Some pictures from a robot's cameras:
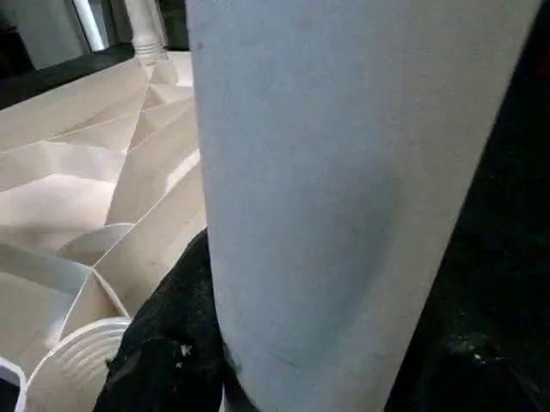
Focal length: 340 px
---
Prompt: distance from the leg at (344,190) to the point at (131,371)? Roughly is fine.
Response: 49 millimeters.

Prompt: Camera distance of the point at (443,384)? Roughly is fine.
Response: 65 millimeters.

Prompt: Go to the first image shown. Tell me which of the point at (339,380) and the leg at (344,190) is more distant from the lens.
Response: The point at (339,380).

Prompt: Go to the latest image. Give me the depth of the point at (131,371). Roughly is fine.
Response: 60 millimeters.

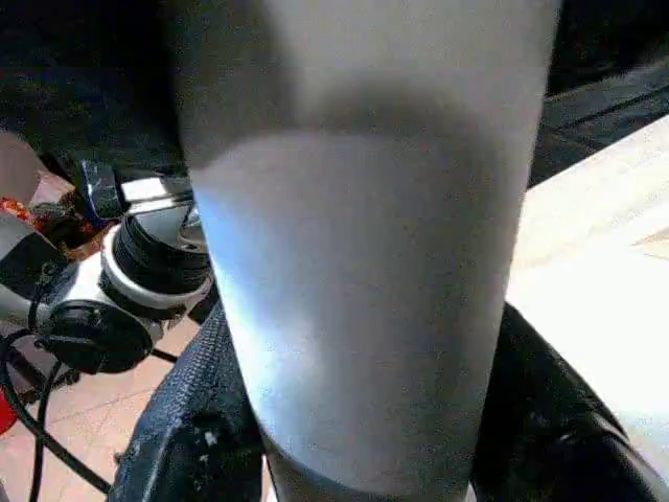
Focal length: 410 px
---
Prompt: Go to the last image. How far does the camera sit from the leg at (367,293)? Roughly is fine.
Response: 51 millimeters.

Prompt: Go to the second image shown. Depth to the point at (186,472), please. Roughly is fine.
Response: 61 millimeters.

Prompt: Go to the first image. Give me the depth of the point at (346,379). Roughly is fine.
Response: 69 millimeters.

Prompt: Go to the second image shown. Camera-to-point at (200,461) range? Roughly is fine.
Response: 63 millimeters.

